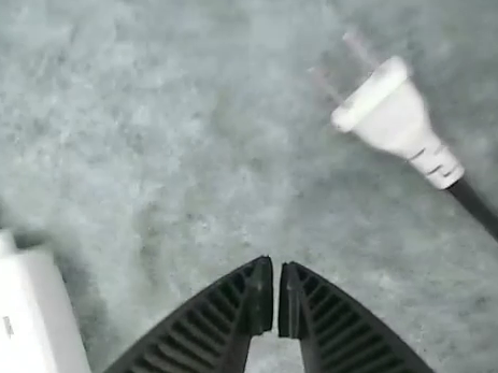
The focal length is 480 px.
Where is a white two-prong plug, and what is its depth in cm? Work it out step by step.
Location: (385, 111)
Endpoints: (373, 146), (411, 81)
Size in the image = √((411 - 373)² + (146 - 81)²) = 75 px
Actual size ≈ 2.1 cm
Depth = focal length · actual size / size in the image = 480 · 2.1 / 75 = 13.4 cm
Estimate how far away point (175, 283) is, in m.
0.15
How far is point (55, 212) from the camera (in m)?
0.15
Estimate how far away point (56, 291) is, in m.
0.15
